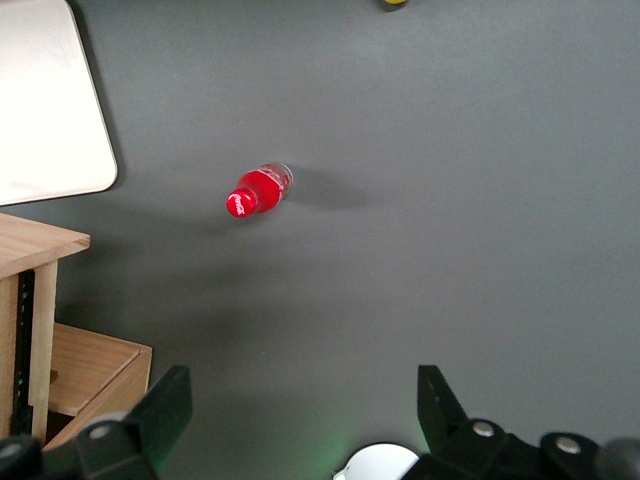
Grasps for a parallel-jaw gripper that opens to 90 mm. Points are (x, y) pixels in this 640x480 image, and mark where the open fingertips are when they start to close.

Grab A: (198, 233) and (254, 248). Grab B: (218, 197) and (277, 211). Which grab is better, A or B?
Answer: B

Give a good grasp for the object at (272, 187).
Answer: [[237, 175], [268, 216]]

